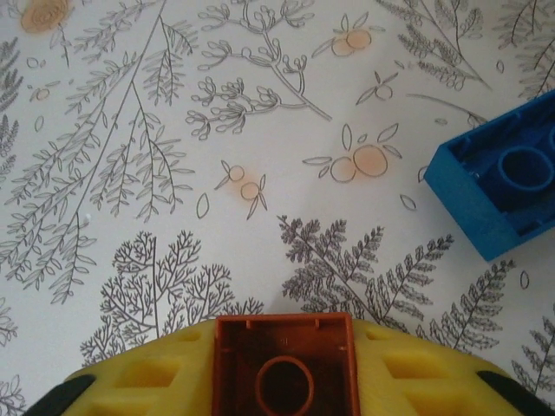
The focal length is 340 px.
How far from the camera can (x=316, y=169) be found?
120 millimetres

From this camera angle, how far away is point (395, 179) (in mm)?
114

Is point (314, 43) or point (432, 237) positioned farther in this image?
point (314, 43)

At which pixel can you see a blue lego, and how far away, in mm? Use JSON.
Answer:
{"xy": [499, 186], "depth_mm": 89}

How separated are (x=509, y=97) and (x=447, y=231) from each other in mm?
58

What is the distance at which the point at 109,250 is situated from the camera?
0.390 feet

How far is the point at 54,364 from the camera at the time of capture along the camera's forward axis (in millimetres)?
106

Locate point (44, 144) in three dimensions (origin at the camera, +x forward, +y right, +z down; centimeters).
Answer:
(14.2, -10.0, -2.7)

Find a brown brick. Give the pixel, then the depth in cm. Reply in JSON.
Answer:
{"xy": [284, 347], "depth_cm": 8.9}

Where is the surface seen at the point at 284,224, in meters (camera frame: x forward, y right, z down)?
(0.114, 0.001, 0.005)

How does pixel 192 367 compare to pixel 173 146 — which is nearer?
pixel 192 367

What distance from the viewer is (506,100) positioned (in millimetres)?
120

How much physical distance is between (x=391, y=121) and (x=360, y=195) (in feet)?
0.104

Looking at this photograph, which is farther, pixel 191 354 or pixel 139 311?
pixel 139 311

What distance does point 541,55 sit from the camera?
0.410 feet

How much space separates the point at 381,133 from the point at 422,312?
0.205ft

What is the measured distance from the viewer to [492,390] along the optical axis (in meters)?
0.057

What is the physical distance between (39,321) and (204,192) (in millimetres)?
70

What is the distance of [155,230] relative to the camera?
0.392 feet
